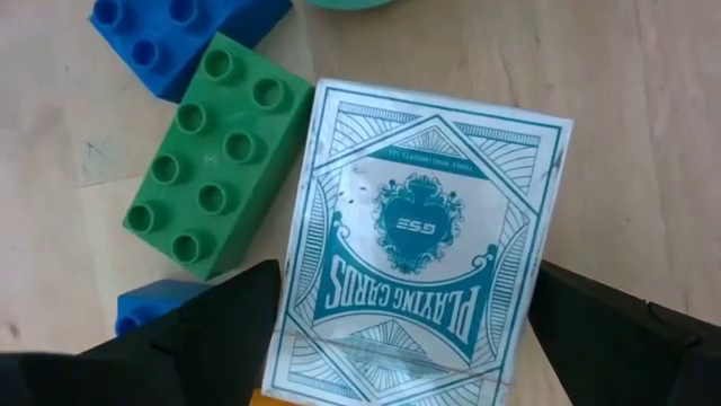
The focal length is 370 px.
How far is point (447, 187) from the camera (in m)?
0.090
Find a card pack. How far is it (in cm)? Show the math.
Position in the image: (417, 243)
Opposite edges: (291, 234), (534, 278)
Span in the image = √((534 − 291)² + (278 − 234)²) = 247 px
Actual span ≈ 6.2 cm
Distance from the camera = focal length × actual span ÷ span in the image = 370 × 6.2 ÷ 247 = 9.3 cm
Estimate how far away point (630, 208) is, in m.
0.102
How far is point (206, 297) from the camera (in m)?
0.078
